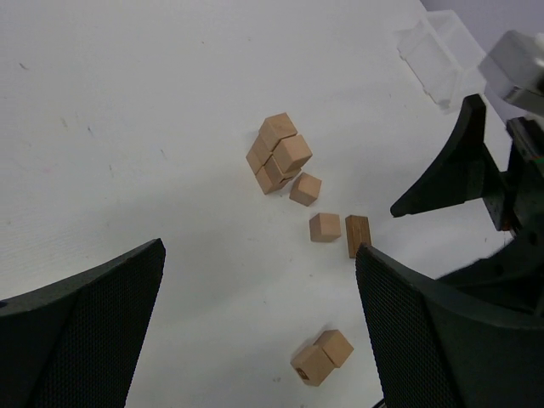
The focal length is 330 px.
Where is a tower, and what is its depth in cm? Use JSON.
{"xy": [276, 153], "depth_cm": 39.4}
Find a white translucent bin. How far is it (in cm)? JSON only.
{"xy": [433, 51], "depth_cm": 63.2}
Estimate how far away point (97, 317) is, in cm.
9.4
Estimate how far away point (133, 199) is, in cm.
38.2
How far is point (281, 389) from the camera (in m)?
0.36
